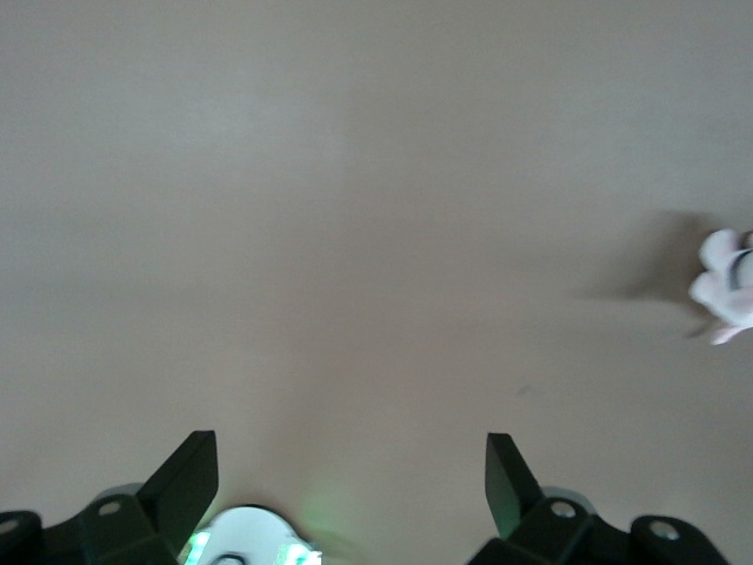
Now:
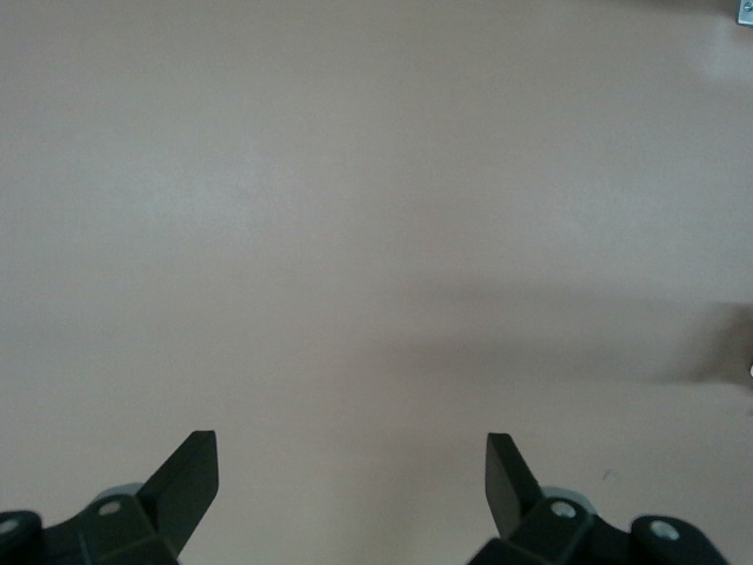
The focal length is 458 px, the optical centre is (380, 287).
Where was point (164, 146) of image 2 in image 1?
[57, 28]
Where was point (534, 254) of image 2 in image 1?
[447, 150]
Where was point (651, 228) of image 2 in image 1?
[583, 122]
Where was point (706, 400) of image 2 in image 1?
[637, 318]
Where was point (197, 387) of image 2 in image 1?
[111, 280]
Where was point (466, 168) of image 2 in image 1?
[371, 52]
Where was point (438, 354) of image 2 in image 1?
[344, 256]
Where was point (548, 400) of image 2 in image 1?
[461, 309]
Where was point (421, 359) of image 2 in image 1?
[327, 260]
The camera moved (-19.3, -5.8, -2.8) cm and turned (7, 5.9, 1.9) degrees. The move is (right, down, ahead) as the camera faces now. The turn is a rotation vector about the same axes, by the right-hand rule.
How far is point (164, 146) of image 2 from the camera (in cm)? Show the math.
Same point in image 1: (57, 28)
Lens distortion: small
Corrected for the turn = (57, 28) rotated by (-7, -5.9, -1.9) degrees = (-4, 92)
Parallax in x = -4 - 164 = -168 px
Pixels from centre = -4 - 380 = -384 px
Depth = (focal length * move right - pixels from centre * move ahead) / parallax = (458 * (-19.3) - (-384) * (-2.8)) / (-168) = (-8839.4 - 1075.2) / (-168) = -9914.6 / (-168) = 59.0 cm
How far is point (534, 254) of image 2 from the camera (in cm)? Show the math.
Same point in image 1: (447, 150)
Lens distortion: small
Corrected for the turn = (447, 150) rotated by (-7, -5.9, -1.9) degrees = (395, 209)
Parallax in x = 395 - 534 = -139 px
Pixels from centre = 395 - 380 = 15 px
Depth = (focal length * move right - pixels from centre * move ahead) / parallax = (458 * (-19.3) - 15 * (-2.8)) / (-139) = (-8839.4 - (-42)) / (-139) = -8797.4 / (-139) = 63.3 cm
